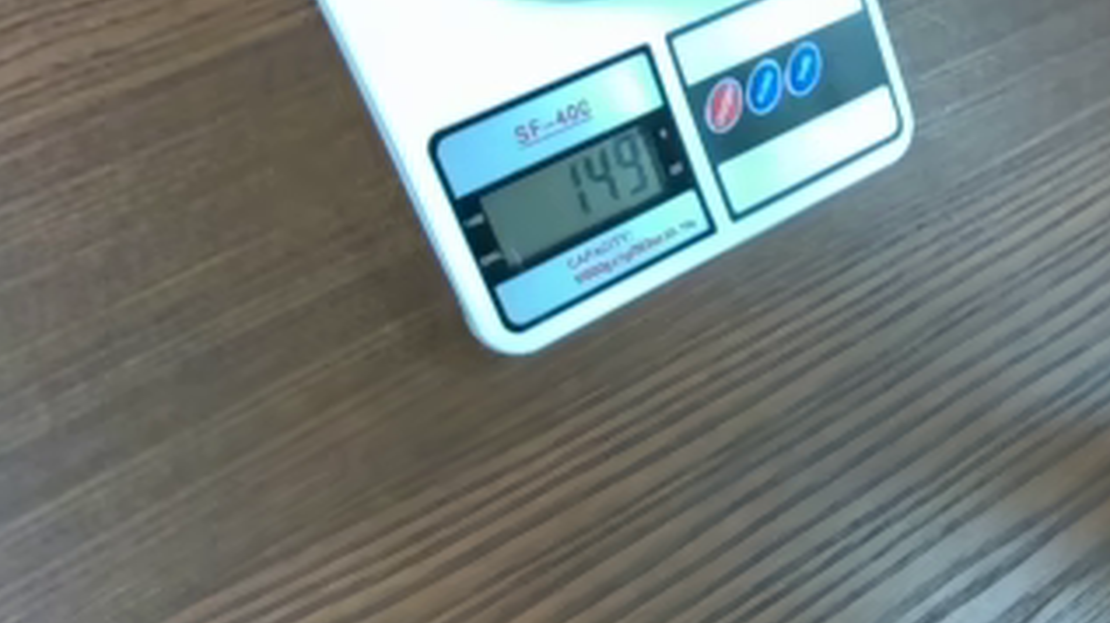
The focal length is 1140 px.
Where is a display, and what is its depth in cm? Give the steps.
Pixel: (600, 183)
Edges: (498, 233), (651, 157)
Size in pixels = √((651 − 498)² + (233 − 157)²) = 171 px
Physical size ≈ 4.7 cm
Depth = focal length × physical size / size in pixels = 1140 × 4.7 / 171 = 31.3 cm
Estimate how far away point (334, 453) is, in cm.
29.0
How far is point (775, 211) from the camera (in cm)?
32.9
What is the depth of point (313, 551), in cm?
28.7
